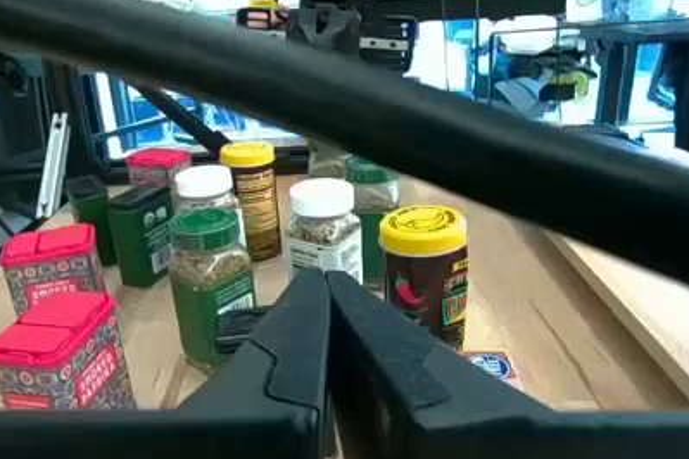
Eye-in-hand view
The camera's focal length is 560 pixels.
If the gripper and the green-lidded jar located at (211, 263) were listed in the camera's left-to-right order, would the green-lidded jar located at (211, 263) come first?
a. no
b. yes
b.
During a left-to-right gripper sweep in the camera's view, is the green-lidded jar located at (211, 263) reached after or before the gripper's present spot?
a. after
b. before
b.
